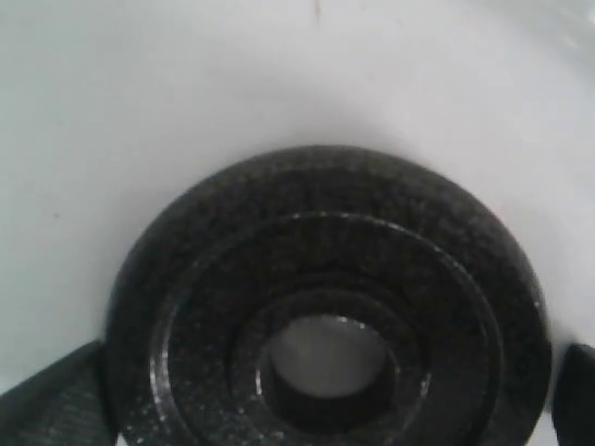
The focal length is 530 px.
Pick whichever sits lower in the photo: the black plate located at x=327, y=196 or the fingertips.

The fingertips.

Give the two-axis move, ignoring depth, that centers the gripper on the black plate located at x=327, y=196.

0 cm to the left, 5 cm up.

